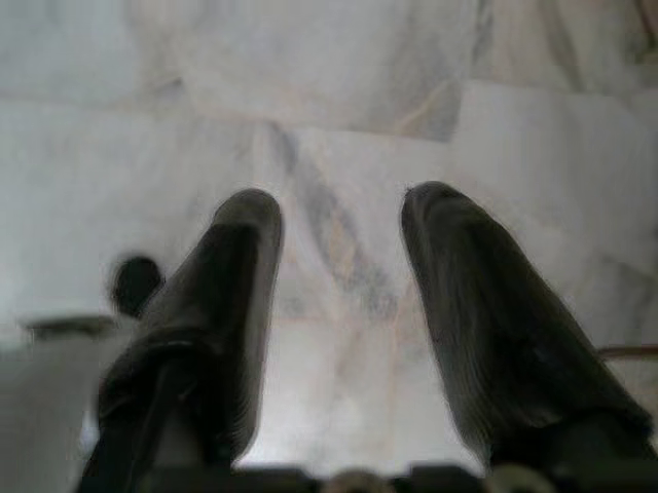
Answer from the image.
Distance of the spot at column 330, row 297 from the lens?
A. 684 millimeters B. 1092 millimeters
A
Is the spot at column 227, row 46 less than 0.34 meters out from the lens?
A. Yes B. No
B
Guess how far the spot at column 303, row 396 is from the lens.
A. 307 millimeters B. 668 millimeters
B
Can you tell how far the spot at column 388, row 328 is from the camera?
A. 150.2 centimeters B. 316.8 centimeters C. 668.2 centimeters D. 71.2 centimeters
D
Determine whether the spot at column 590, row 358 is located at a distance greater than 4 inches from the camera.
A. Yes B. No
B
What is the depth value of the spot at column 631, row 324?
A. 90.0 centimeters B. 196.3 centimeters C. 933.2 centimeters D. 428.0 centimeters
A
